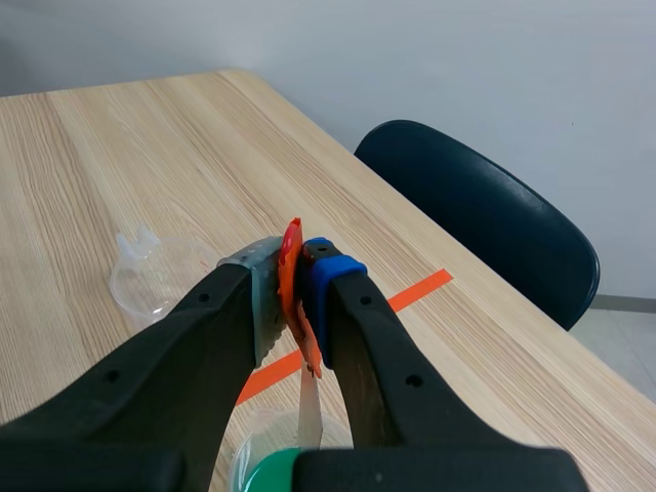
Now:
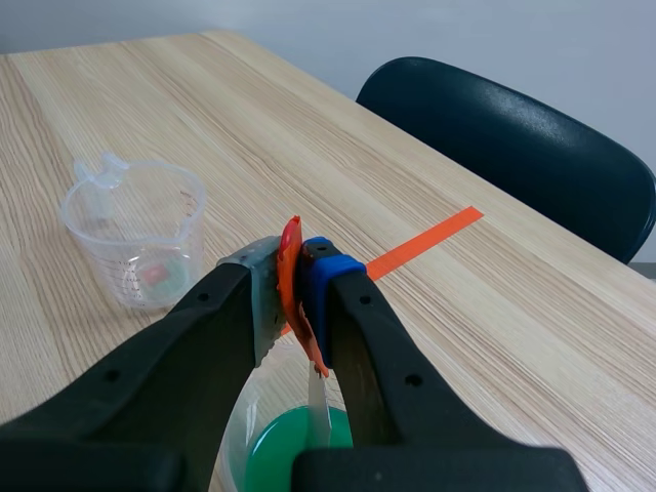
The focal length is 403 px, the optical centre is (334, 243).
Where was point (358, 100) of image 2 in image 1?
[355, 154]
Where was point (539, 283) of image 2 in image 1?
[490, 345]
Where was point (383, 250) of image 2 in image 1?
hidden
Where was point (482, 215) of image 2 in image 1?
[451, 278]
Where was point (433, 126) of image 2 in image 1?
[420, 185]
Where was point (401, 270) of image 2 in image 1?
hidden
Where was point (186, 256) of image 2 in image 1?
hidden
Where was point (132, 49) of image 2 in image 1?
[156, 89]
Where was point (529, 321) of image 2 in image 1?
[476, 380]
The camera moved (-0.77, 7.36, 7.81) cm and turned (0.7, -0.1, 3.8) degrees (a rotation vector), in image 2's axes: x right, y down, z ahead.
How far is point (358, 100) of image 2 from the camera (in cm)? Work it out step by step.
Same point in image 1: (355, 154)
Lens distortion: small
Without the rotation = (355, 154) rotated by (-0.7, 0.1, -3.8) degrees = (350, 158)
Disparity in y = 158 − 100 = 58 px
Pixels from centre = 158 − 243 = -85 px
Depth = (focal length × move down − pixels from centre × move ahead) ÷ disparity = (403 × 7.36 − (-85) × 7.81) ÷ 58 = (2966.08 − (-663.85)) ÷ 58 = 3629.93 ÷ 58 = 62.6 cm
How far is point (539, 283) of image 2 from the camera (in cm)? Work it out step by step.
Same point in image 1: (490, 345)
Lens distortion: small
Without the rotation = (490, 345) rotated by (-0.7, 0.1, -3.8) degrees = (498, 340)
Disparity in y = 340 − 283 = 57 px
Pixels from centre = 340 − 243 = 97 px
Depth = (focal length × move down − pixels from centre × move ahead) ÷ disparity = (403 × 7.36 − 97 × 7.81) ÷ 57 = (2966.08 − 757.57) ÷ 57 = 2208.51 ÷ 57 = 38.7 cm
